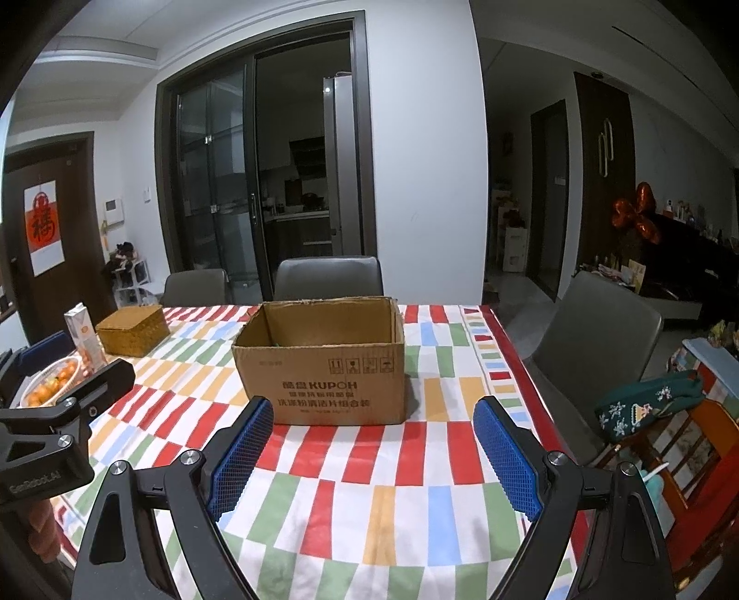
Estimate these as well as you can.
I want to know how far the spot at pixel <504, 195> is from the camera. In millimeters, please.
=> About 3400 millimeters from the camera.
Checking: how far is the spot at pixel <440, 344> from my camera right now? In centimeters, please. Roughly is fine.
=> Maybe 62 centimeters.
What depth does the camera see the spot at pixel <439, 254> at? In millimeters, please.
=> Its depth is about 1488 millimeters.
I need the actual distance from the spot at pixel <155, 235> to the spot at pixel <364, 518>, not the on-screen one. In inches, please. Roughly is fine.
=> Best guess: 90 inches.
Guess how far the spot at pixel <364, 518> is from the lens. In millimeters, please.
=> Looks like 276 millimeters.
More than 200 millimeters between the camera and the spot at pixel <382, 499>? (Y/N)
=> Y
